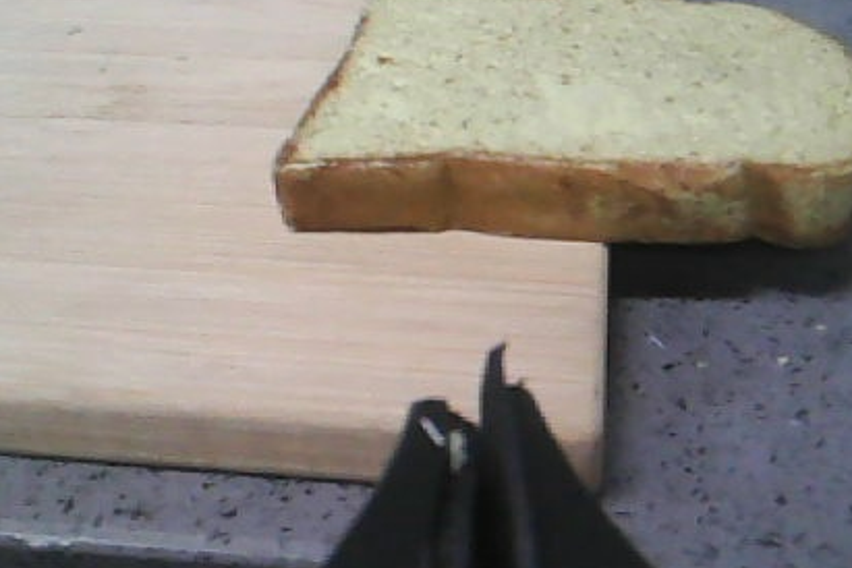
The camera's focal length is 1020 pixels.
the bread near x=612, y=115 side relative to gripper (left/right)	Right
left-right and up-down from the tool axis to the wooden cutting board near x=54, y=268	Left 9.4 cm, then down 2.6 cm
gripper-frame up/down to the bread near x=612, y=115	Up 0.1 cm
